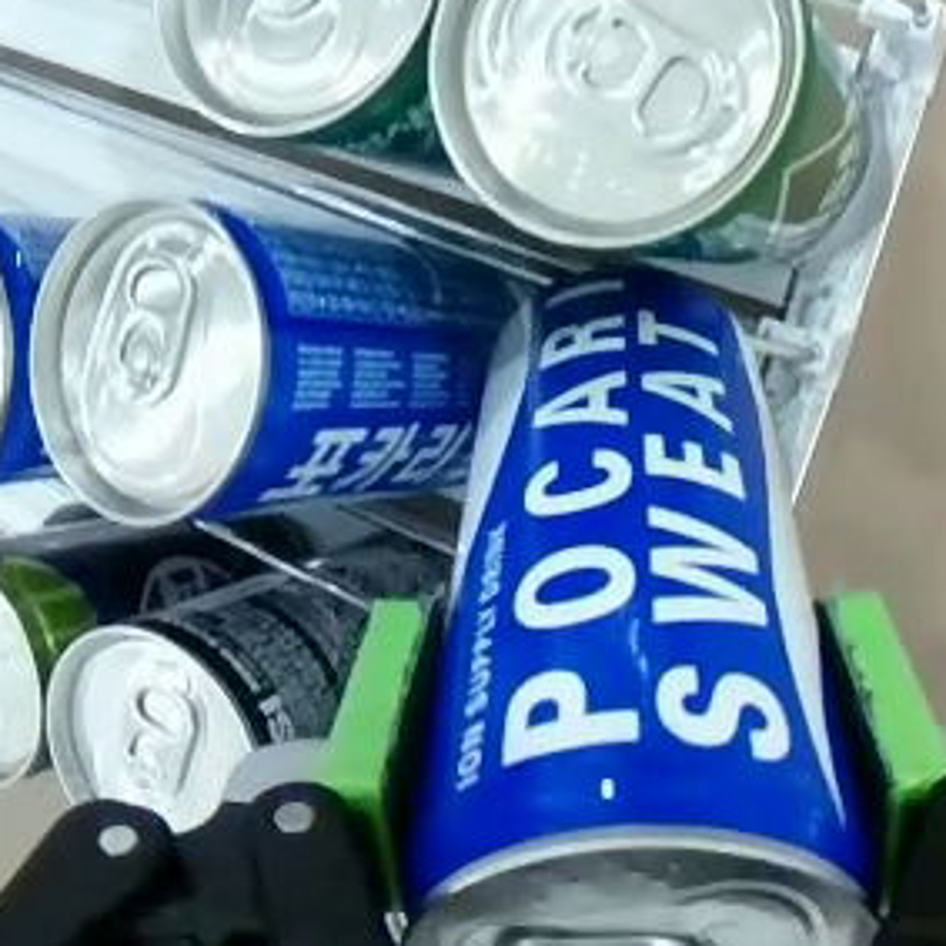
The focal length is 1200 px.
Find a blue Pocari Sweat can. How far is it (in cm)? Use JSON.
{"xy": [643, 830], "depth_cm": 9.9}
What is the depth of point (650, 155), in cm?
15.3
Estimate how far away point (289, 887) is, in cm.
9.1
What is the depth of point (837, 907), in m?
0.10
